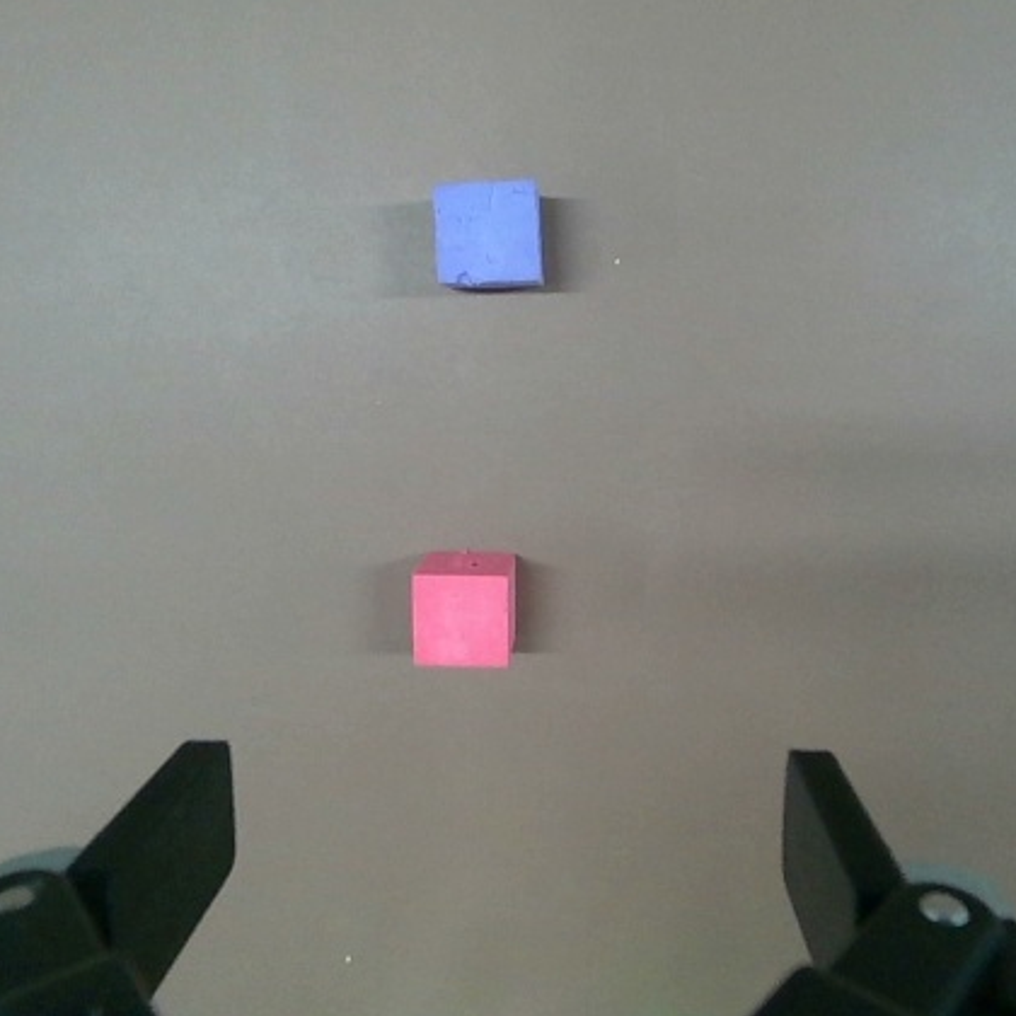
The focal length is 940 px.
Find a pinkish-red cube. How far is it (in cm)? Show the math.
Location: (460, 610)
Opposite edges: (412, 610), (516, 610)
Apparent span = 516 − 412 = 104 px
Real span ≈ 6.5 cm
Depth = focal length × real span ÷ apparent span = 940 × 6.5 ÷ 104 = 58.8 cm
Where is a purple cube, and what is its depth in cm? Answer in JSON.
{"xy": [485, 235], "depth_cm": 55.5}
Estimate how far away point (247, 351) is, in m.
0.62
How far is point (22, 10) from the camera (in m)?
0.60
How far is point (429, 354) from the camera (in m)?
0.62
